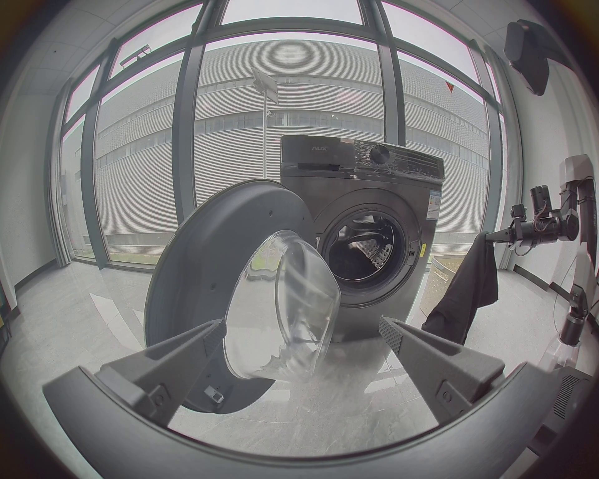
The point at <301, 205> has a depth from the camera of 335 mm.
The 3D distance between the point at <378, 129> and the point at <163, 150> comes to 1590 mm.
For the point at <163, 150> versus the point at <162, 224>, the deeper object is the point at <162, 224>.
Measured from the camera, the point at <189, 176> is 973 mm away.
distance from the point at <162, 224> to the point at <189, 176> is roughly 509 mm
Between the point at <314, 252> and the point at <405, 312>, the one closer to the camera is the point at <314, 252>.
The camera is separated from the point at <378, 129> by 954 mm.
